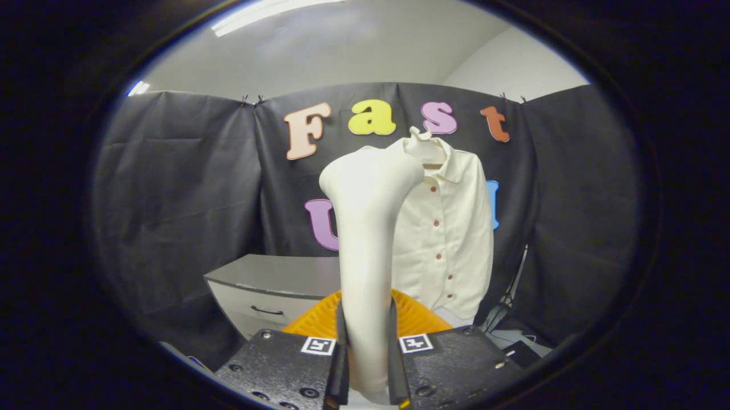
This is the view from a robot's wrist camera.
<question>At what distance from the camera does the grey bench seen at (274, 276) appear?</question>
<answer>About 517 mm</answer>
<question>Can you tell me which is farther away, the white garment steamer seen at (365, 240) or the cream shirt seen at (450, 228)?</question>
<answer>The cream shirt</answer>
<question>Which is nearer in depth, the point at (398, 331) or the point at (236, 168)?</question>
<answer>The point at (398, 331)</answer>
